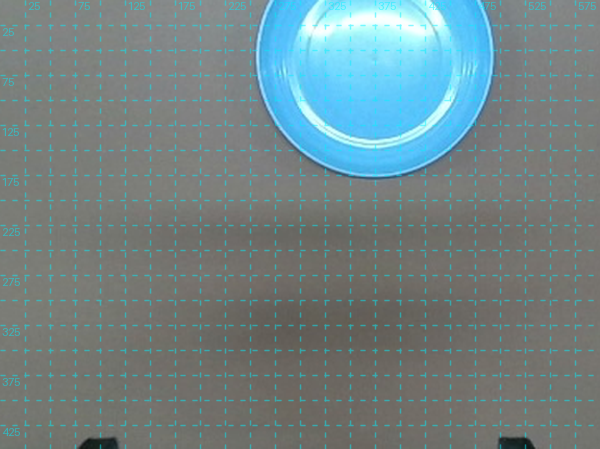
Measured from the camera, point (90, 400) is 0.636 metres away.
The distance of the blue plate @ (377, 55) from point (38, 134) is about 0.307 metres.
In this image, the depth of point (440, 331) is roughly 0.598 metres.
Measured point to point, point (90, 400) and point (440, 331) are 0.343 metres apart.
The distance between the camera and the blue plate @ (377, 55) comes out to 0.544 metres.
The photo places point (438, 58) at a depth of 0.539 metres.
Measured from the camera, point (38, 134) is 0.584 metres away.
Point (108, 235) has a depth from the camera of 0.600 metres.
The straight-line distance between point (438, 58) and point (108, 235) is 0.336 metres.
